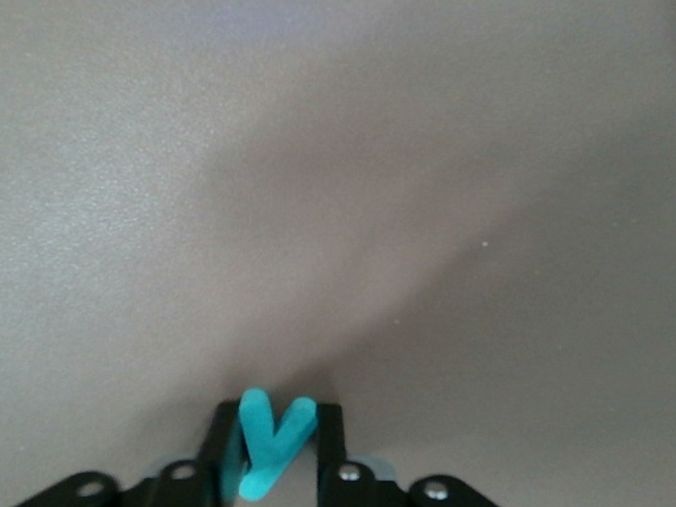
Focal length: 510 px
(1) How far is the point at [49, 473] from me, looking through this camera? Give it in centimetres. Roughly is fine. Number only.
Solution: 16
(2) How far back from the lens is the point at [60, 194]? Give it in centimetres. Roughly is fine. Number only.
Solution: 14
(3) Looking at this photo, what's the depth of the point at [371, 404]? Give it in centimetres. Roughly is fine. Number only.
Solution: 16
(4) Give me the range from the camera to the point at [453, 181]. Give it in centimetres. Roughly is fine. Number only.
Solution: 15
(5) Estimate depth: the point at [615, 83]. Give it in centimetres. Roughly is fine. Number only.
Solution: 14
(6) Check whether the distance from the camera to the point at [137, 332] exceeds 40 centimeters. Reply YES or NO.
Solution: NO.
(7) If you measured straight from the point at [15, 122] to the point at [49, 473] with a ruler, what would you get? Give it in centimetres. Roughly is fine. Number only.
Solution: 11
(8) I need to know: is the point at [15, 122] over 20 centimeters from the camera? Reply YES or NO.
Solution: NO.
